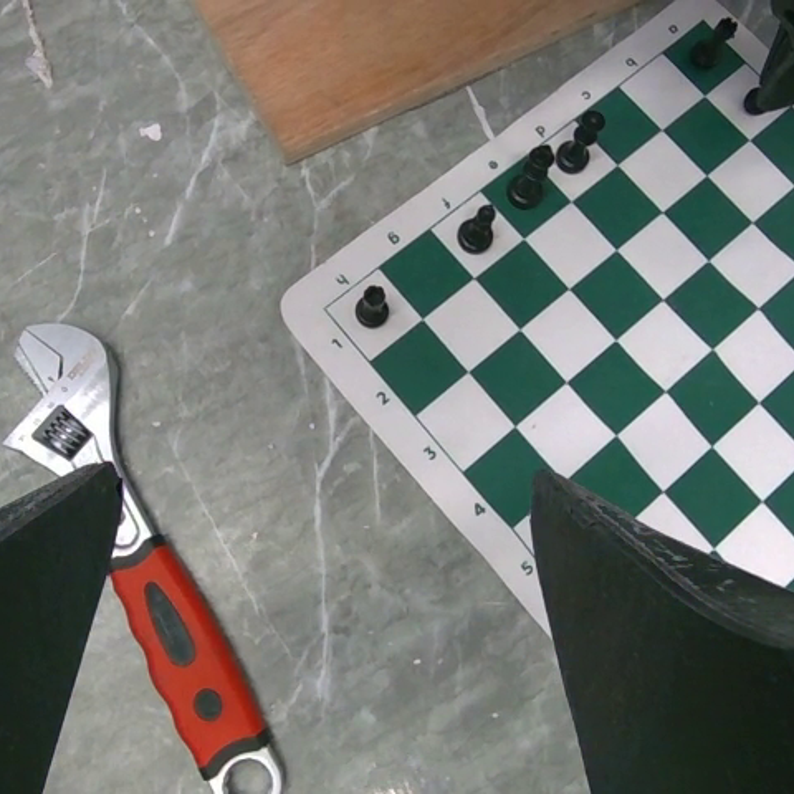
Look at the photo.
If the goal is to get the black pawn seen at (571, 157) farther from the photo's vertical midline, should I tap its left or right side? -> left
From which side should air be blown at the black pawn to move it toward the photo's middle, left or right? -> right
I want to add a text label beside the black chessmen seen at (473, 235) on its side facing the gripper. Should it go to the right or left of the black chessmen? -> left
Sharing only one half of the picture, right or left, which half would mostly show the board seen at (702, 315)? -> right
